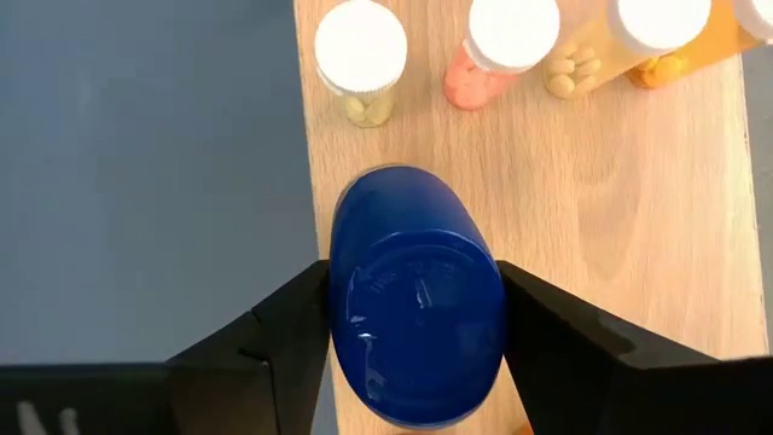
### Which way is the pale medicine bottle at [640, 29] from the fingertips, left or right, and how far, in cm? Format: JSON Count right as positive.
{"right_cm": 6.3}

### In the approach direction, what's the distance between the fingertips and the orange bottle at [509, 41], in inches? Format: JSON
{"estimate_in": 1.0}

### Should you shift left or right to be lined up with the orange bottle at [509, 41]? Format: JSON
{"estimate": "right"}

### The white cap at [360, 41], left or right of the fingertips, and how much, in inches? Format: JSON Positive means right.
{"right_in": -0.7}

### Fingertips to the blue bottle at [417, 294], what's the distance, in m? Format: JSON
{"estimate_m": 0.027}

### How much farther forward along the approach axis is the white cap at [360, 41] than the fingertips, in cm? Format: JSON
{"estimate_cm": 2.7}

